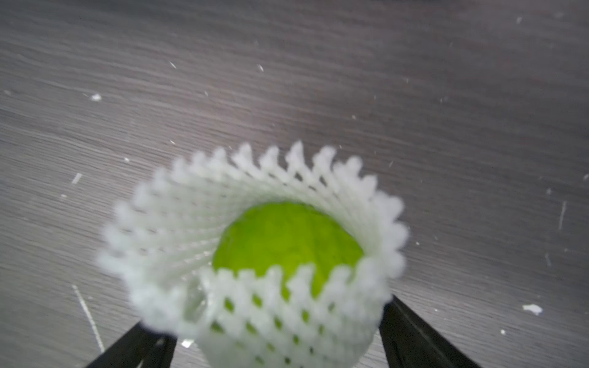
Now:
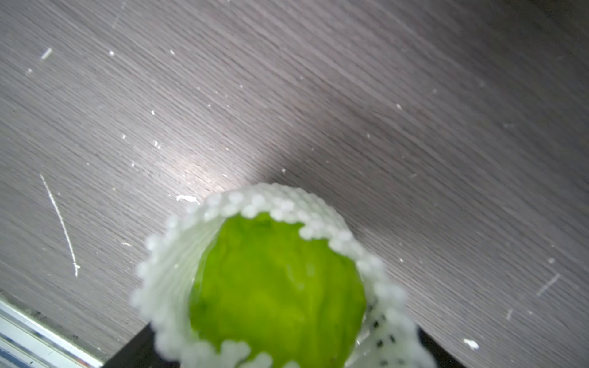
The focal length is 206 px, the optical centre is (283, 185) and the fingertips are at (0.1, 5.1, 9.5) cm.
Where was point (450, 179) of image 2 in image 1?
[421, 155]
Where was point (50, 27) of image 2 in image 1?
[78, 158]
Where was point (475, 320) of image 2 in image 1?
[519, 279]
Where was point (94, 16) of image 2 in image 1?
[111, 138]
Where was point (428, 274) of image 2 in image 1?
[448, 247]
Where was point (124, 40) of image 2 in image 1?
[135, 146]
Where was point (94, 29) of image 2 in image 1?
[112, 147]
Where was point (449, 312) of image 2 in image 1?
[491, 281]
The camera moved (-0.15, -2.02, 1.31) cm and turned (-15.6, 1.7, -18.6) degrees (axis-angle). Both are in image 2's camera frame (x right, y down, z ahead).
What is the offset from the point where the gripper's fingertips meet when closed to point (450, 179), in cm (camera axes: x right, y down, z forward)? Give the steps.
In image 1: (421, 155)
Lens distortion: small
With the camera's turn undone = (421, 155) rotated by (15.6, -1.7, 18.6) degrees = (430, 144)
Disparity in y = 144 - 179 = -35 px
Pixels from centre = 144 - 185 = -41 px
Depth = (focal length * move down - pixels from centre * move ahead) / disparity = (206 * (-2.02) - (-41) * 1.31) / (-35) = (-416.12 - (-53.71)) / (-35) = -362.41 / (-35) = 10.4 cm
Right of the camera = (x - centre x) * depth / focal length = (450 - 283) * 10.4 / 206 = 8.4 cm
Down from the camera = (y - centre y) * depth / focal length = (179 - 185) * 10.4 / 206 = -0.3 cm
From the fingertips = (right, down, depth) - fingertips = (8.4, -0.3, 10.4) - (0.1, 5.1, 9.5) = (8.3, -5.4, 0.9) cm
Between the fingers? no
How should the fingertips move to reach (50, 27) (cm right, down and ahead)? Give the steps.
In image 1: (78, 158)
Lens distortion: small
With the camera's turn undone = (78, 158) rotated by (15.6, -1.7, 18.6) degrees = (70, 17)
Disparity in x = 70 - 50 = 20 px
Pixels from centre = 70 - 283 = -213 px
Depth = (focal length * move right - pixels from centre * move ahead) / disparity = (206 * (-0.15) - (-213) * 1.31) / 20 = (-30.9 - (-279.03)) / 20 = 248.13 / 20 = 12.4 cm
Right of the camera: about -14.1 cm
Down from the camera: about -8.9 cm
From the fingertips = (right, down, depth) - fingertips = (-14.1, -8.9, 12.4) - (0.1, 5.1, 9.5) = (-14.2, -14.0, 2.9) cm
Between the fingers? no
